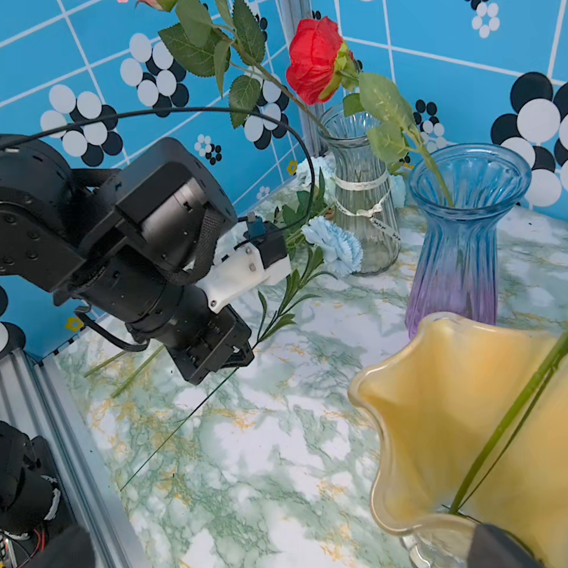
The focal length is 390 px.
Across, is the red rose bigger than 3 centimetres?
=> Yes.
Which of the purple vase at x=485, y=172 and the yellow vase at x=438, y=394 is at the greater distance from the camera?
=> That's the purple vase.
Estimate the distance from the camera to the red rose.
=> It's about 40.1 centimetres away.
